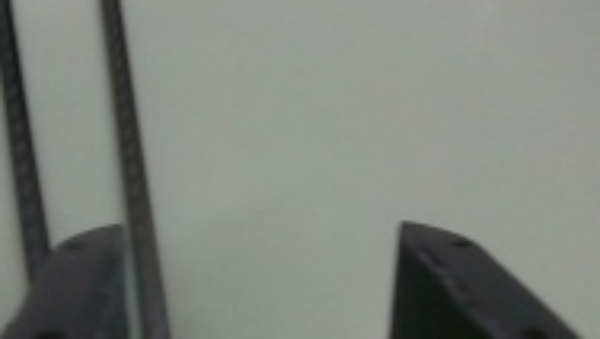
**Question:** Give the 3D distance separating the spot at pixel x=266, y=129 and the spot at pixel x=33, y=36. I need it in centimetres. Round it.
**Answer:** 6 centimetres

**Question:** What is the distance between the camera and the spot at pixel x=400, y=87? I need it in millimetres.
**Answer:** 200 millimetres

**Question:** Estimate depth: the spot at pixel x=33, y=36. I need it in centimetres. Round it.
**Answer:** 16 centimetres

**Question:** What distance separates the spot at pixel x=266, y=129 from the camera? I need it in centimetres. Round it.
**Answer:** 17 centimetres

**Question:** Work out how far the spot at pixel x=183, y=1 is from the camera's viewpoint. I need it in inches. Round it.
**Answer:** 7 inches

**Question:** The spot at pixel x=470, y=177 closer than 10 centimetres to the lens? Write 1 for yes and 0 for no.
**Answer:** 0

